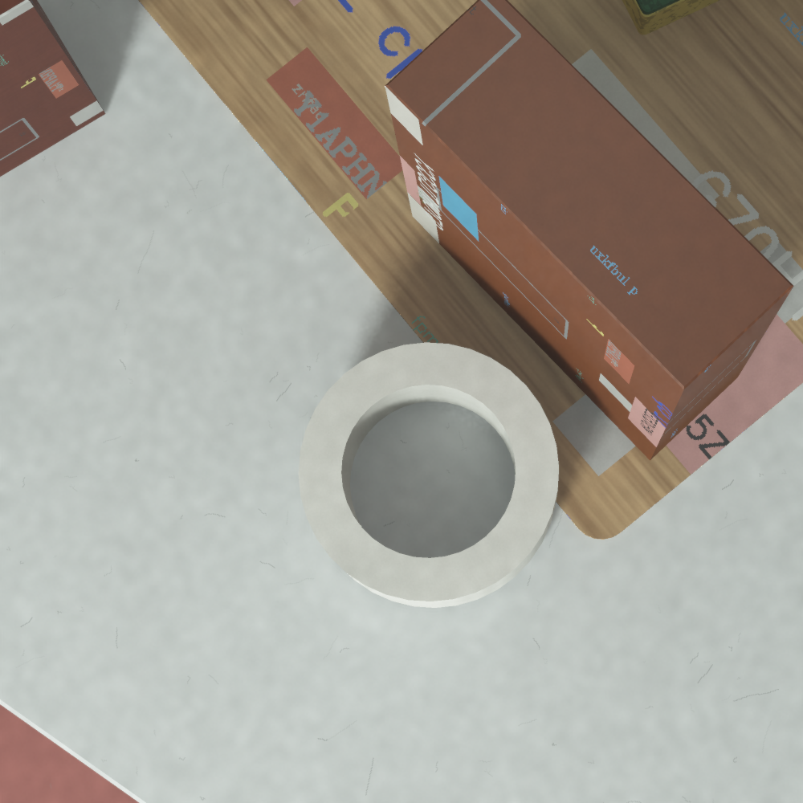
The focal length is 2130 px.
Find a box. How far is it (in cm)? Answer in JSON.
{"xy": [578, 224], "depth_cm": 77.9}
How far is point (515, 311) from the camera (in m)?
0.96
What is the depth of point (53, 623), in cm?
97.6
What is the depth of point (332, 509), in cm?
92.7
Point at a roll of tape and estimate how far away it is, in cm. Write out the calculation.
Pixel: (393, 392)
Opposite edges: (338, 380), (524, 567)
Apparent span = sqrt((524 - 338)^2 + (567 - 380)^2) = 264 px
Physical span: about 11.5 cm
Depth = focal length * physical span / apparent span = 2130 * 11.5 / 264 = 92.8 cm
